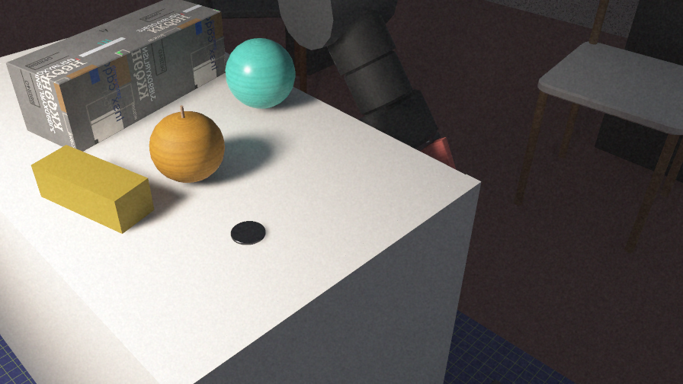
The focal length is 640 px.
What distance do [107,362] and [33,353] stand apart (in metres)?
0.317

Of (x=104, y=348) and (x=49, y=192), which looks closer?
(x=104, y=348)

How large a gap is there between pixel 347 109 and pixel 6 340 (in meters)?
1.985

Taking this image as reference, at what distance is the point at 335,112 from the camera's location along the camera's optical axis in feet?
2.044

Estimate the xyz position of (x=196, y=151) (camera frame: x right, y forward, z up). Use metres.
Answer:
(-0.112, 0.491, 0.032)

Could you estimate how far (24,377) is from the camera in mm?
802

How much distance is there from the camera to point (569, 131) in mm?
2349

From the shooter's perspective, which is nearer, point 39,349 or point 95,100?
point 95,100

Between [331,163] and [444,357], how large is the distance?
0.831 ft

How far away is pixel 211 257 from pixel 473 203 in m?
0.227

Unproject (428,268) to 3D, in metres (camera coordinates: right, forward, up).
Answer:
(0.073, 0.533, -0.064)

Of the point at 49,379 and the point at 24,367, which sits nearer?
the point at 49,379

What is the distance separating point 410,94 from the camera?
2.157 ft

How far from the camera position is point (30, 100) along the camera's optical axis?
55.2 cm

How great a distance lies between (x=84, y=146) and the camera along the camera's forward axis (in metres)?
0.557

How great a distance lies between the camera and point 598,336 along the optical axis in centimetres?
172.0

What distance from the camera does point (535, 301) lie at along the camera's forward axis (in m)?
1.819
